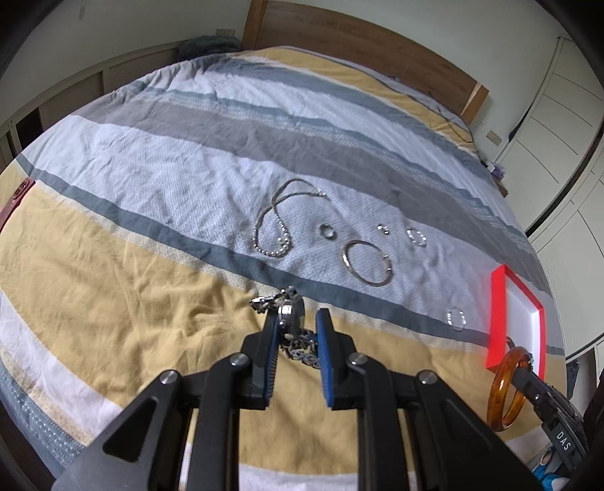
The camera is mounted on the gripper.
point x=472, y=275 z distance from camera	32.7 cm
nearer the camera, point x=485, y=310 or point x=401, y=360	Point x=401, y=360
camera-to-point x=392, y=91 distance	101.3 cm
deeper of point x=321, y=128 and point x=140, y=395	Point x=321, y=128
